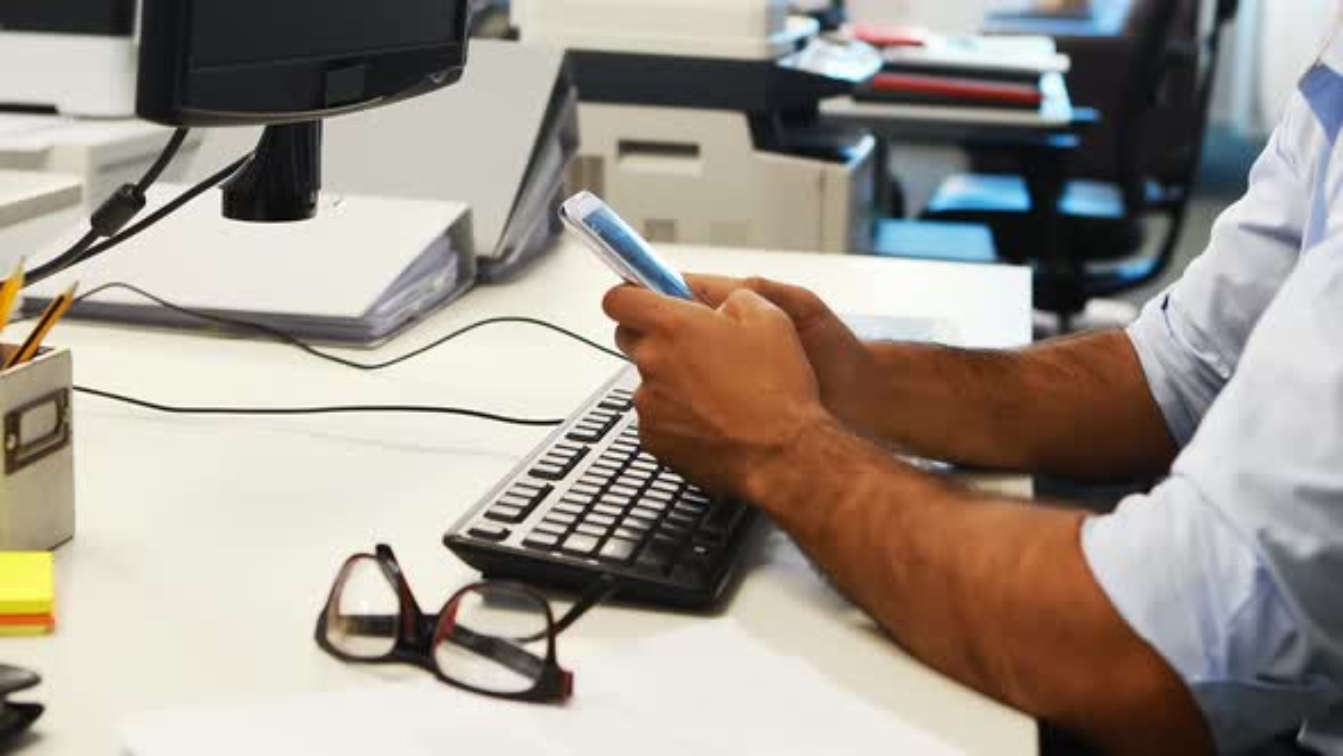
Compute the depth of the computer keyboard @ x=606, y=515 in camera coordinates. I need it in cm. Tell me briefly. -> The computer keyboard @ x=606, y=515 appears at a camera distance of 143.6 cm.
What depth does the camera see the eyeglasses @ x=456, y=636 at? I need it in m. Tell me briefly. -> The eyeglasses @ x=456, y=636 lies at roughly 1.324 m from the camera.
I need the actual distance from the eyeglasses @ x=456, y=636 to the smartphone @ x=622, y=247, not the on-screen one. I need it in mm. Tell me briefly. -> The distance from the eyeglasses @ x=456, y=636 to the smartphone @ x=622, y=247 is 306 mm.
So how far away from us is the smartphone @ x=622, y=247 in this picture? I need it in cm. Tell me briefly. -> Measured from the camera, the smartphone @ x=622, y=247 is 152.7 cm away.
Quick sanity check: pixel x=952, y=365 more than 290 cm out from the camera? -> No.
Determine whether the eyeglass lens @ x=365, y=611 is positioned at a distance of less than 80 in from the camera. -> Yes.
